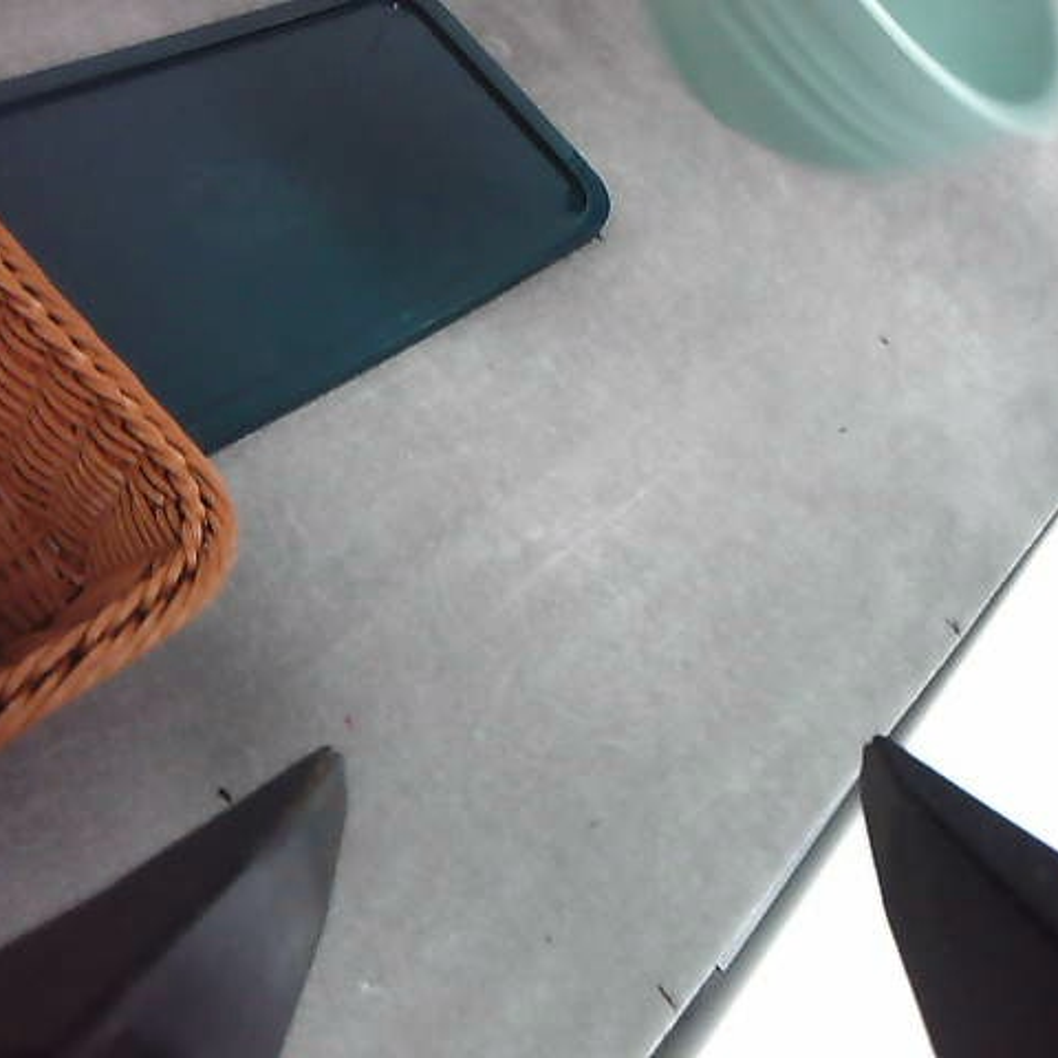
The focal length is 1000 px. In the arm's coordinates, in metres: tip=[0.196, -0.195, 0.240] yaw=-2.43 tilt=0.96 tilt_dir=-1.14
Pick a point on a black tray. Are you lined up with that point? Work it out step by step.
Black tray: pixel (270, 197)
Going straight down, the gripper lands at: (351, 991)
Offset right in the image: about -0.072 m
Offset up in the image: about 0.288 m
Image right, in the arm's axes = (cos(yaw), sin(yaw)) = (cos(-2.43), sin(-2.43)) = (-0.757, -0.653)
Image up, in the arm's axes = (-sin(yaw), cos(yaw)) = (0.653, -0.757)
Move = offset right * image right + offset up * image up = -0.072 * (-0.757, -0.653) + 0.288 * (0.653, -0.757) = (0.243, -0.171) m
Goal = tip + move = (0.196, -0.195) + (0.243, -0.171) = (0.439, -0.366) m
Length of the move = sqrt(0.243^2 + (-0.171)^2) = 0.297 m
Lined up (within 0.02 m)? 0.297 >= 0.02, so no
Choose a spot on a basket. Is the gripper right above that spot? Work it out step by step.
Basket: pixel (58, 523)
Going straight down, the gripper lands at: (351, 991)
Offset right in the image: about -0.107 m
Offset up in the image: about 0.123 m
Image right, in the arm's axes = (cos(yaw), sin(yaw)) = (cos(-2.43), sin(-2.43)) = (-0.757, -0.653)
Image up, in the arm's axes = (-sin(yaw), cos(yaw)) = (0.653, -0.757)
Move = offset right * image right + offset up * image up = -0.107 * (-0.757, -0.653) + 0.123 * (0.653, -0.757) = (0.161, -0.023) m
Goal = tip + move = (0.196, -0.195) + (0.161, -0.023) = (0.357, -0.218) m
Length of the move = sqrt(0.161^2 + (-0.023)^2) = 0.163 m
Lined up (within 0.02 m)? 0.163 >= 0.02, so no
